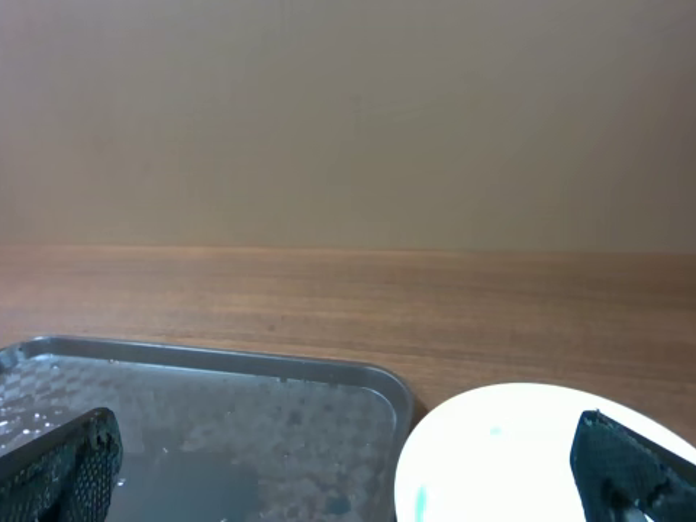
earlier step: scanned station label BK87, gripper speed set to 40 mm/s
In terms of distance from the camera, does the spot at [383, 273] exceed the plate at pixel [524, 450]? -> yes
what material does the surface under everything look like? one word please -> wood
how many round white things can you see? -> just one
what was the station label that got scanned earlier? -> it was BK87
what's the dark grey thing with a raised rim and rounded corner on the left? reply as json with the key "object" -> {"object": "tray"}
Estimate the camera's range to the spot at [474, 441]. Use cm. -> The spot at [474, 441] is at a depth of 31.1 cm.
